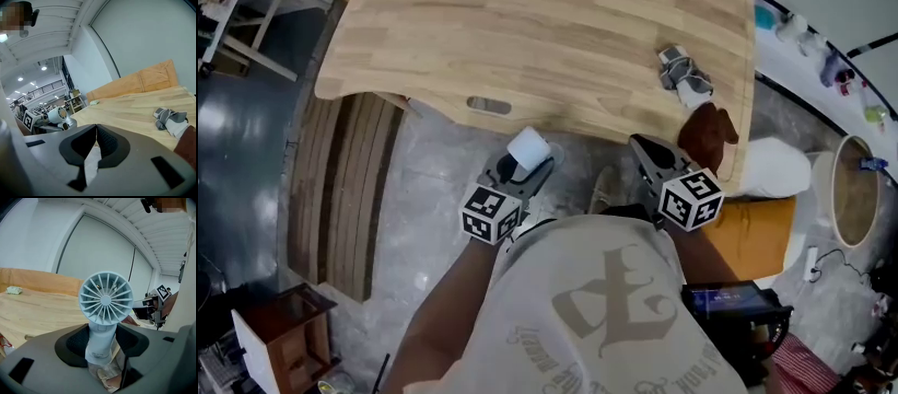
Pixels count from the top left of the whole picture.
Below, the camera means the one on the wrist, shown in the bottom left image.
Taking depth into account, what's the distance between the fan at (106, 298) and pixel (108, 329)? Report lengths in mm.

Somewhere around 47 mm.

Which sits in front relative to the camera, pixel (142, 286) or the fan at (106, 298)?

The fan at (106, 298) is nearer the lens.

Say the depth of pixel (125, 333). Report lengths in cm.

Somewhere near 6.2 cm.

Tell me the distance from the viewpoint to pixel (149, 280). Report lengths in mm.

Its depth is about 2234 mm.

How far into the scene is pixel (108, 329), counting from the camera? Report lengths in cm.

The depth is 7.6 cm.

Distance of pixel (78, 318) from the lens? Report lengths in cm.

34.7 cm.

